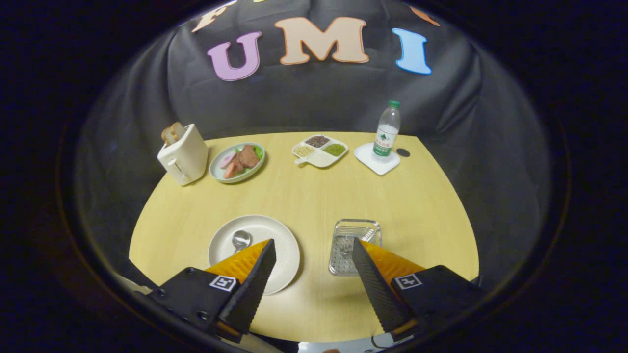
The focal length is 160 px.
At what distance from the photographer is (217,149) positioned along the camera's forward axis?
625 millimetres

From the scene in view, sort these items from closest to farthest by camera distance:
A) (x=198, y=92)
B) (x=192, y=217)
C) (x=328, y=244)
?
1. (x=328, y=244)
2. (x=192, y=217)
3. (x=198, y=92)

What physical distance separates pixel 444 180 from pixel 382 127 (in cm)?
30.2

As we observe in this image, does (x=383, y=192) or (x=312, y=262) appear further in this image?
(x=383, y=192)

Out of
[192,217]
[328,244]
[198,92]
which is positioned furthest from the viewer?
[198,92]

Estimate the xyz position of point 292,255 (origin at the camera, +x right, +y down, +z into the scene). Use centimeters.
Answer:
(-4.9, 16.5, 28.7)

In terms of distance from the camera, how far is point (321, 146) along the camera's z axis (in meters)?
0.56

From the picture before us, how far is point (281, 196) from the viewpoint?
1.365 feet

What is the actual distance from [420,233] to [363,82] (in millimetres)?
645

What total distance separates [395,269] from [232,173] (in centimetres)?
50.2

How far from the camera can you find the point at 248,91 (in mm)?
566

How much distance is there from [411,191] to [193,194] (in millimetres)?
687

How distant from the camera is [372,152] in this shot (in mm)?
496

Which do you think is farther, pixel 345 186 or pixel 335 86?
pixel 335 86

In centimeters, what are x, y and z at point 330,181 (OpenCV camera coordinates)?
(3.9, -0.4, 44.9)

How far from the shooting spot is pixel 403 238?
305 mm

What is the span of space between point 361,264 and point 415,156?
0.55 m

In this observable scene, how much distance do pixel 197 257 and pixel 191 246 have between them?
0.152ft

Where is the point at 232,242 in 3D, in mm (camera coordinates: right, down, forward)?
(-187, 151, 299)

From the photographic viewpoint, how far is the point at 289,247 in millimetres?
300

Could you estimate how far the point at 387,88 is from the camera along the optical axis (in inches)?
20.31

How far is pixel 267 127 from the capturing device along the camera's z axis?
28.51 inches

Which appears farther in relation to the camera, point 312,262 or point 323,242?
point 323,242
